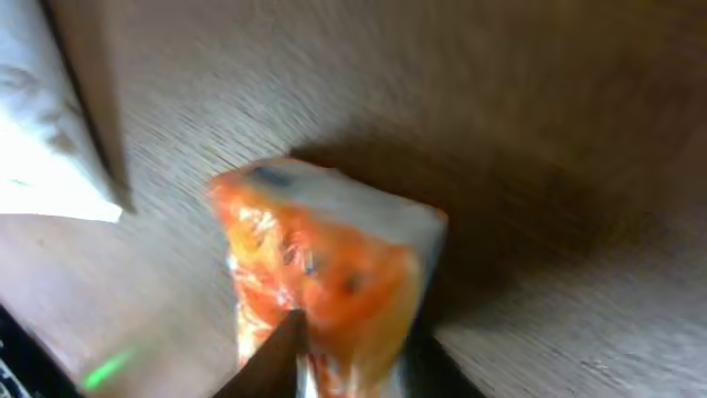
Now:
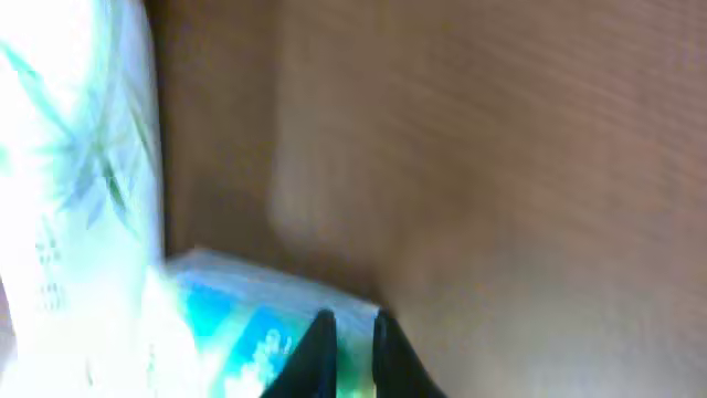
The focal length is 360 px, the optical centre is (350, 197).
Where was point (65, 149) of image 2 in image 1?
out of view
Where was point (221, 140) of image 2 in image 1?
out of view
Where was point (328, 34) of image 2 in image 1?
out of view
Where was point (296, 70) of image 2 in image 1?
out of view
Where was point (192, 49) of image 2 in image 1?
out of view
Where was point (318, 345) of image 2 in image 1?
on the gripper
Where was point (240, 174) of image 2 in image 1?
out of view
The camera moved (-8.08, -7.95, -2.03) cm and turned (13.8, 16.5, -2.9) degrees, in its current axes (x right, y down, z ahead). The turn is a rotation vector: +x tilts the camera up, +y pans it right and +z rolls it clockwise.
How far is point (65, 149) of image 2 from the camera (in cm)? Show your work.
In image 1: out of view, so can't triangulate
Depth ≈ 9.5 cm
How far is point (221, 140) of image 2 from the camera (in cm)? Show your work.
In image 1: out of view, so can't triangulate
Depth ≈ 12.2 cm
